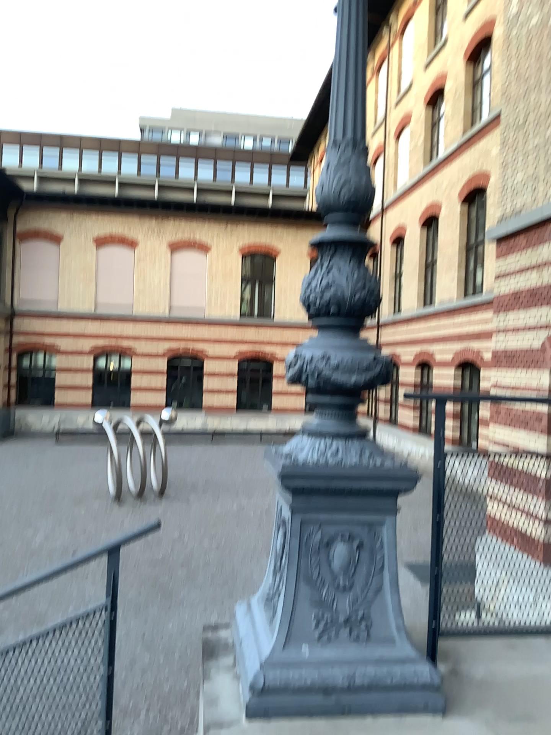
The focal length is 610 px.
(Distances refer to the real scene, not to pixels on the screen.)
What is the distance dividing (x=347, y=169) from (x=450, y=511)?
1.29 meters

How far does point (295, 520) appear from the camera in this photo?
2.04m

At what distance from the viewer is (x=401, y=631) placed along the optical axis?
7.44ft

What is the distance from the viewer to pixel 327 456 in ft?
6.46

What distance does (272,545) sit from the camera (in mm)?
2207

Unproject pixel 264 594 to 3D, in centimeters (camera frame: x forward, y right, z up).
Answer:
(216, -4, -83)

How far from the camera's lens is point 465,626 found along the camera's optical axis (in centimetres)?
228

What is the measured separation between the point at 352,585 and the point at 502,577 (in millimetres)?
656

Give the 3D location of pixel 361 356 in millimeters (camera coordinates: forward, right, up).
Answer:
(2016, 288, 11)

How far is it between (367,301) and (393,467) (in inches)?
22.5

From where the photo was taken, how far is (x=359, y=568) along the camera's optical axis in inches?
79.1

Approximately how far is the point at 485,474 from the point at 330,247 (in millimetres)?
1017

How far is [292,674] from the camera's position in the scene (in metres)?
1.87

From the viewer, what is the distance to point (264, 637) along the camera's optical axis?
78.3 inches

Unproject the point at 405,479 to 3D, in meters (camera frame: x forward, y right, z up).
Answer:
(2.01, 0.43, -0.40)

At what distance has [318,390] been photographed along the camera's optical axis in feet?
6.80
